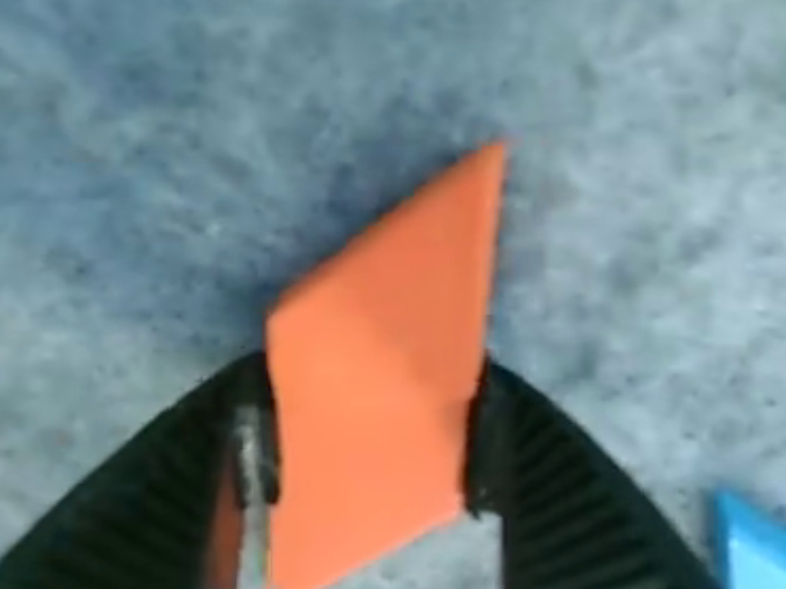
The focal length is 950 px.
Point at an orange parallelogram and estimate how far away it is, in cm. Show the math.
Pixel: (406, 279)
Endpoints: (267, 361), (479, 385)
Size in pixels = √((479 − 267)² + (385 − 361)²) = 213 px
Physical size ≈ 2.5 cm
Distance = focal length × physical size / size in pixels = 950 × 2.5 / 213 = 11.2 cm
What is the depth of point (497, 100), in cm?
10.4
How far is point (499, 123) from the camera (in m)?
0.105
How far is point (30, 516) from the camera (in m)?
0.134
